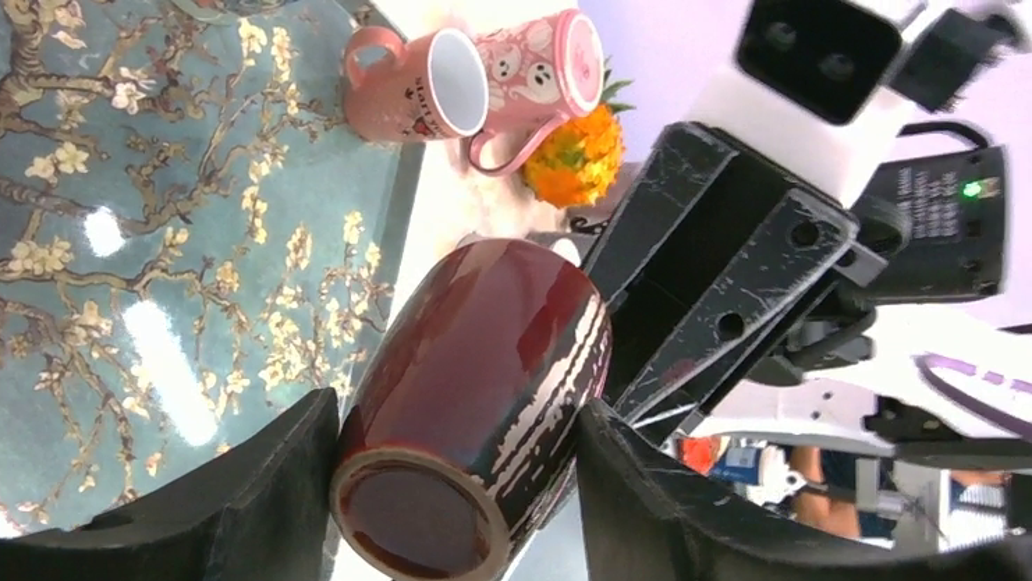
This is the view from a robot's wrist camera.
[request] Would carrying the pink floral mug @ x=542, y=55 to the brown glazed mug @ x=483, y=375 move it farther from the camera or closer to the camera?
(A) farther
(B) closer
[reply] B
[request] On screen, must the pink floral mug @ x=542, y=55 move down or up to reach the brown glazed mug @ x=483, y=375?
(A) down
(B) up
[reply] A
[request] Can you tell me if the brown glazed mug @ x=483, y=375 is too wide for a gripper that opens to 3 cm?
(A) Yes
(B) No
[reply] A
